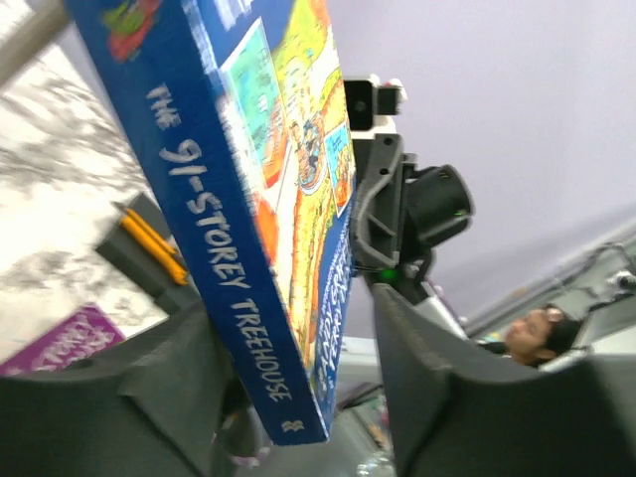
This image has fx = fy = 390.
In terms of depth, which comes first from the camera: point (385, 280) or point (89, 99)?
point (385, 280)
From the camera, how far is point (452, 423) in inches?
approx. 2.4 inches
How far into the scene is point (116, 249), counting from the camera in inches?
approx. 19.6 inches
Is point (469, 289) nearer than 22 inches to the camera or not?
no
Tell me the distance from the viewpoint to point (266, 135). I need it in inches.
approx. 4.0 inches
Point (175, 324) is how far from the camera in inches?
approx. 3.9 inches
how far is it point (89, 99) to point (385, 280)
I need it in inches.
approx. 25.0 inches
